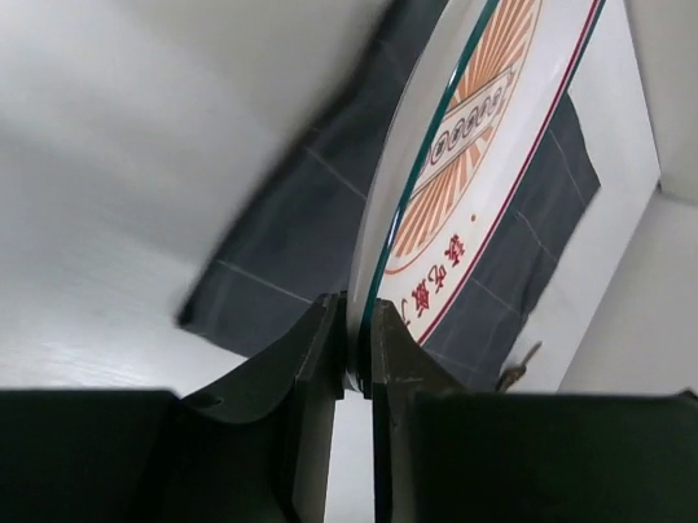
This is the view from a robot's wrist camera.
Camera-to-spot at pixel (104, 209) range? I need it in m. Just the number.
0.261
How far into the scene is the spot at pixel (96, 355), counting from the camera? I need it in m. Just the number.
0.285
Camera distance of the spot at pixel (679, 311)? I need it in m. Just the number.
0.868
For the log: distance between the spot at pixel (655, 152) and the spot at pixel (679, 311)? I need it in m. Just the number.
0.284
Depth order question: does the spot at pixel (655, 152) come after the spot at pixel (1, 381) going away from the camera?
Yep.
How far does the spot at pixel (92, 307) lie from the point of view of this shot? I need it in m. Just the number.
0.275
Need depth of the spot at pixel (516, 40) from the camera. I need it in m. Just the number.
0.190
